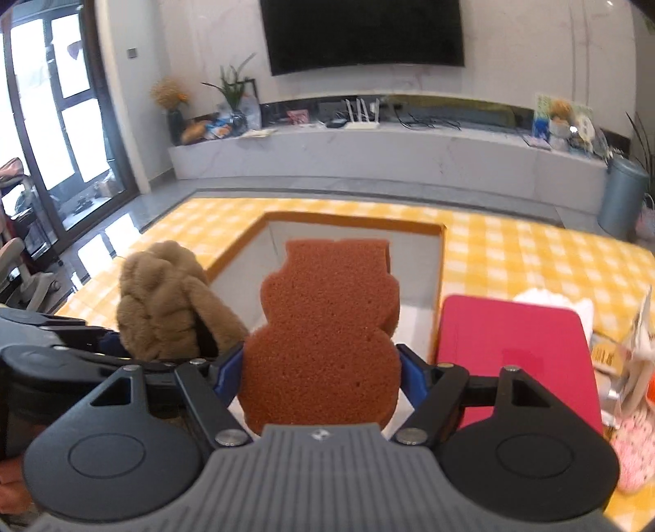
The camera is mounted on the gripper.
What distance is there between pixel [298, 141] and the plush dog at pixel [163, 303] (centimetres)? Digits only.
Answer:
180.8
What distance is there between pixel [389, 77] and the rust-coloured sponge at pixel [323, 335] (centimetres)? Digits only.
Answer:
188.0
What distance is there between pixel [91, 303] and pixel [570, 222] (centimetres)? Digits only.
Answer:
188.5
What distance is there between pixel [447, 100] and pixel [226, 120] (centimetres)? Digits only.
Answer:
152.2
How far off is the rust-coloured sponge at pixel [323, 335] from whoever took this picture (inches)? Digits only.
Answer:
4.4
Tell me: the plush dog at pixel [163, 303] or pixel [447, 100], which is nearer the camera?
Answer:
plush dog at pixel [163, 303]
